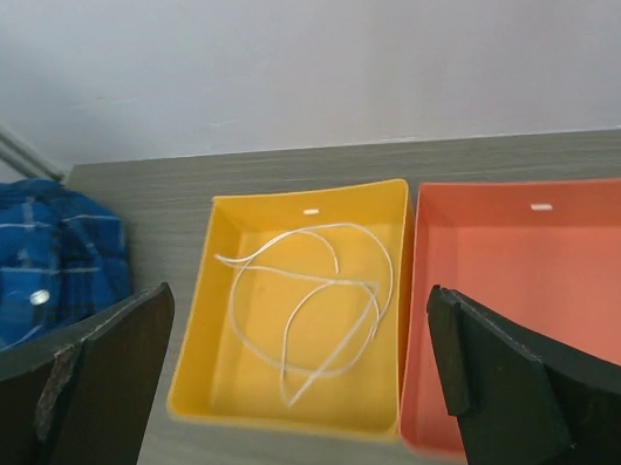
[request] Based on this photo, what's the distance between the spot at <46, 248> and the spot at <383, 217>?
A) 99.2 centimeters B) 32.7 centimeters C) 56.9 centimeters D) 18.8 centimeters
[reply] B) 32.7 centimeters
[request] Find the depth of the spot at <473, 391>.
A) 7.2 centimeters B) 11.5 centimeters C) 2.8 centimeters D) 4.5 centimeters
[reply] B) 11.5 centimeters
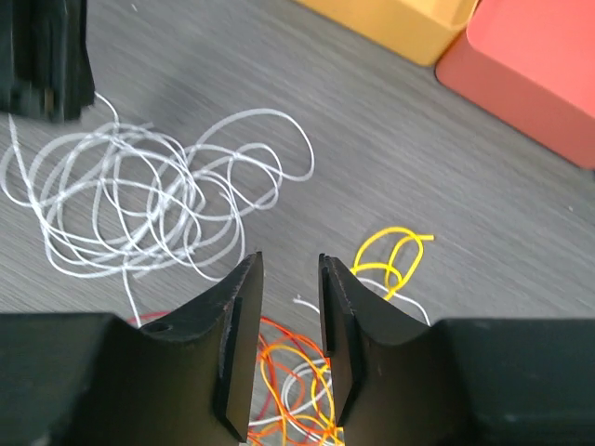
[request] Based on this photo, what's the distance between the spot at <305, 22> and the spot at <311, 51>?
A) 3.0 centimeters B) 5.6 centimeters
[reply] A) 3.0 centimeters
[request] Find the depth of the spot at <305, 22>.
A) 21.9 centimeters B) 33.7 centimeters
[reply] B) 33.7 centimeters
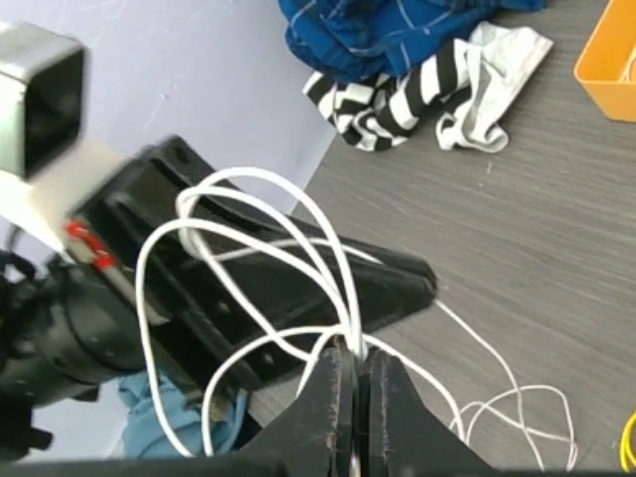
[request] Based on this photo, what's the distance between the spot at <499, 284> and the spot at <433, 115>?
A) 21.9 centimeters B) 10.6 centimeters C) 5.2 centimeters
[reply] A) 21.9 centimeters
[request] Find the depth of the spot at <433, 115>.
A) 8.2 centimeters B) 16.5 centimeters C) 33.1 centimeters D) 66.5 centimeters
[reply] D) 66.5 centimeters
